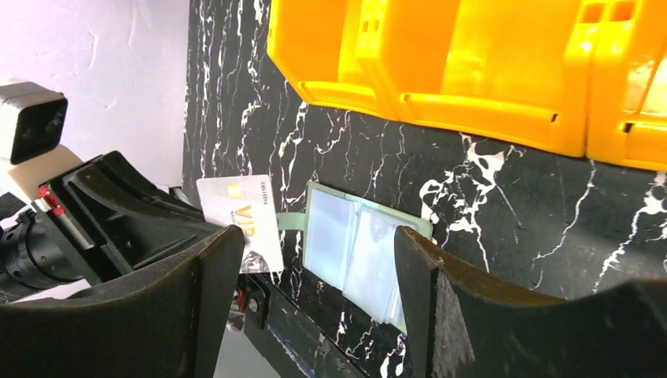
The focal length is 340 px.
Is the whitish credit card at pixel 234,197 positioned to the left or right of the gripper in this frame? Tell me briefly.
The whitish credit card at pixel 234,197? left.

Forward distance along the gripper's axis, fingertips to the whitish credit card at pixel 234,197? In m, please. A rough figure will do. Tell me briefly.
About 0.07 metres, forward only.

